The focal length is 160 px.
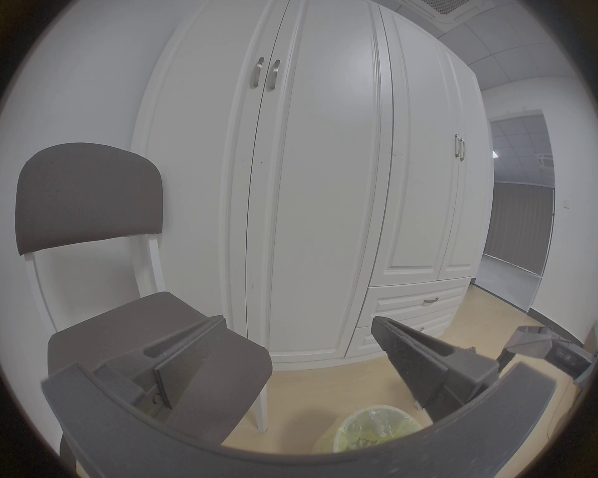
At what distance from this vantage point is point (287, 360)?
55.5 cm

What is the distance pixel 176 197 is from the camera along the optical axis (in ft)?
1.187

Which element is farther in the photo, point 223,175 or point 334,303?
point 334,303

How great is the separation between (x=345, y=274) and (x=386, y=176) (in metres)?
0.328

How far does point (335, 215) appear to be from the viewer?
44.0 centimetres

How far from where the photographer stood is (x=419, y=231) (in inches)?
19.71

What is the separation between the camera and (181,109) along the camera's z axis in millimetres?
303

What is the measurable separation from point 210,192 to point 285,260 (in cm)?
27.1

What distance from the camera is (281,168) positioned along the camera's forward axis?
0.389 m

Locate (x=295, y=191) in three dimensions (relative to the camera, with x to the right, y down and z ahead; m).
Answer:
(-0.009, -0.124, 0.408)

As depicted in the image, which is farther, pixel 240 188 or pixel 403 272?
pixel 403 272

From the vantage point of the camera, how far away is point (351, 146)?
398 millimetres

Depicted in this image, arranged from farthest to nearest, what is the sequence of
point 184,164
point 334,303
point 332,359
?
point 332,359 → point 334,303 → point 184,164

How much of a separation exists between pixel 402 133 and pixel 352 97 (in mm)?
198

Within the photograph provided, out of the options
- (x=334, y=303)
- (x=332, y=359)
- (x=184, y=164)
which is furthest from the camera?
(x=332, y=359)

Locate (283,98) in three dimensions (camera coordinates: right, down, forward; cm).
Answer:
(-3.9, -37.5, 34.2)

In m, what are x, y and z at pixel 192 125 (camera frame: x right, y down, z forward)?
(-0.280, -0.303, 0.323)

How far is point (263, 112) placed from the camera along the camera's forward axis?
346mm

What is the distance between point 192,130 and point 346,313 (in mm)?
740

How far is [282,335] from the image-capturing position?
515 mm

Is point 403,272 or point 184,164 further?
point 403,272

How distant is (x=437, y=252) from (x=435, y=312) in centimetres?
36.7

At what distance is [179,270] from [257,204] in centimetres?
30.6
